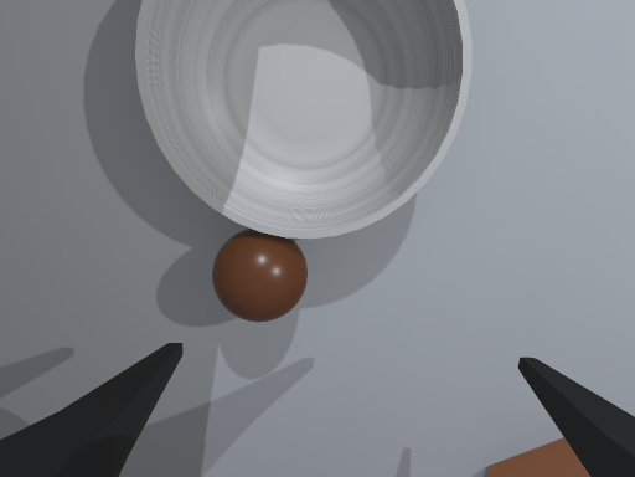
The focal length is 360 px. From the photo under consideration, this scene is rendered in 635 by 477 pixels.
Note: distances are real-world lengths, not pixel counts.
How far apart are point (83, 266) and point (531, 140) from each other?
0.699 feet

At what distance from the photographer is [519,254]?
0.17 metres

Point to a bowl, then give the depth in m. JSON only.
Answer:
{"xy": [304, 103], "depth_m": 0.147}

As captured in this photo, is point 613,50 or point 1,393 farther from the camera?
point 1,393

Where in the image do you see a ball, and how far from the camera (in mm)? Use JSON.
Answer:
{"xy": [259, 275], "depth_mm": 134}

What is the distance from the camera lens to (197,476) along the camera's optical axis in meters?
0.22

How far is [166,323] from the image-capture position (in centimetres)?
18.4

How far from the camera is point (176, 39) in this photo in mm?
127

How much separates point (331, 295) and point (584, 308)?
12.7 cm

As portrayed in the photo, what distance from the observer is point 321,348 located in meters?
0.19

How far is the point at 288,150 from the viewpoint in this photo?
0.501ft

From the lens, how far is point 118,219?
167 mm

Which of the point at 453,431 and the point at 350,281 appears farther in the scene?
the point at 453,431

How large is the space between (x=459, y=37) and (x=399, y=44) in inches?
1.00

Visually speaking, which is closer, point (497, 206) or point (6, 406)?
point (497, 206)

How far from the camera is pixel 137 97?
150 mm

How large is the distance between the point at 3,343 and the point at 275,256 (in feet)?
0.54

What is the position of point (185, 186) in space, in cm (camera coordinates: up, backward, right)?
(2.3, -16.2, -5.9)

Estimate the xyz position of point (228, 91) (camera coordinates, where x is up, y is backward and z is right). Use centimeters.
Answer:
(5.9, -14.5, -3.6)
